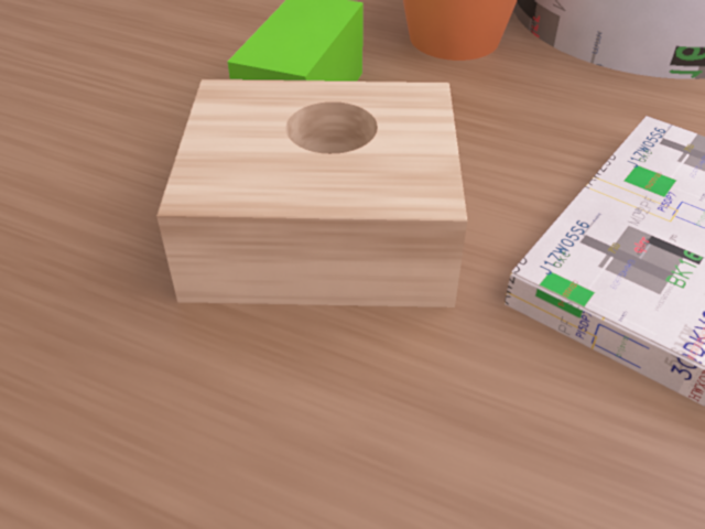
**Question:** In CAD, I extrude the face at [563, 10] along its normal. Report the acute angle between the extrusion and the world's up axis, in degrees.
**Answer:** About 90°

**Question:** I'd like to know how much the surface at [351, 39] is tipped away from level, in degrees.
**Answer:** About 90°

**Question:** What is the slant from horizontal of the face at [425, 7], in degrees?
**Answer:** About 78°

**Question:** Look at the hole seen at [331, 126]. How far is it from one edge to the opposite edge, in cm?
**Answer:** About 4.1 cm

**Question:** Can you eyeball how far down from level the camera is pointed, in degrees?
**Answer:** About 45°

